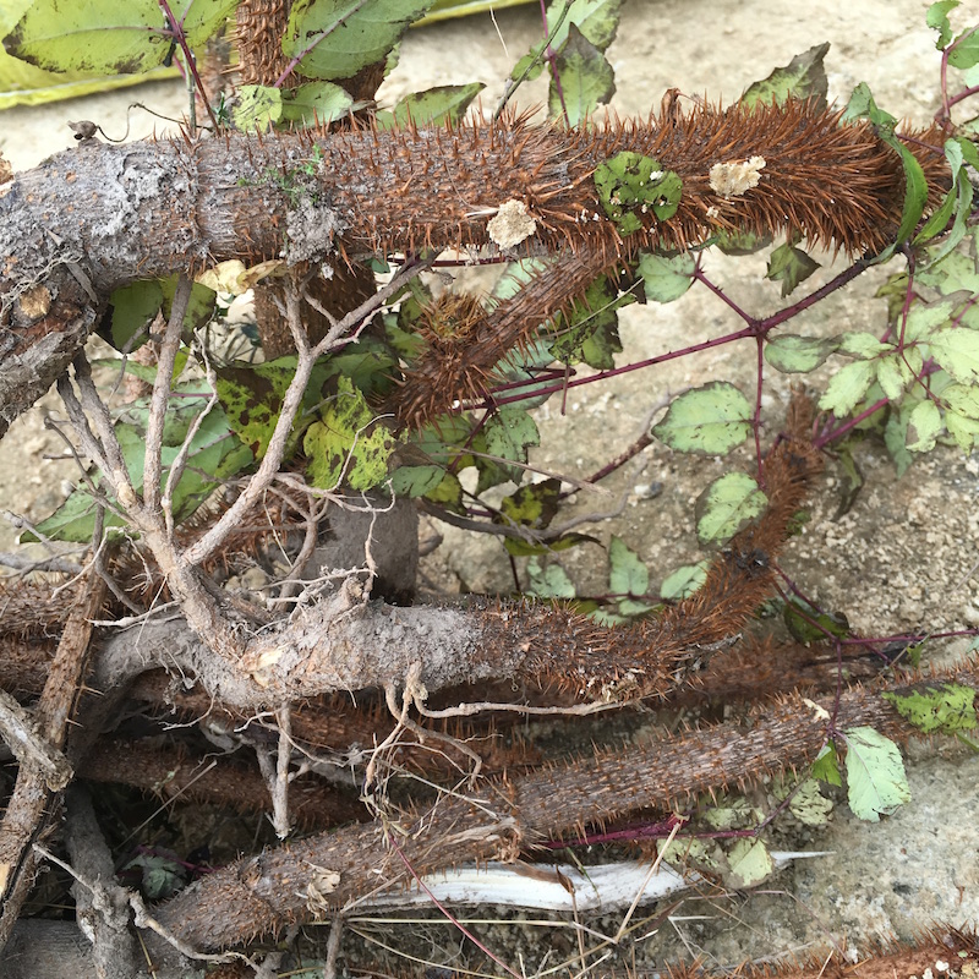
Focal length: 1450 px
closer to viewer pixel (236, 774) vs pixel (427, 206) - Pixel (427, 206).
camera range to the small green leaflet at (192, 482) - 542 millimeters.
lens-to-mottled leaf at (348, 443) distance - 526 millimeters.
camera range to pixel (678, 272) - 575 millimeters.
pixel (334, 441) depth estimate - 532 millimeters.
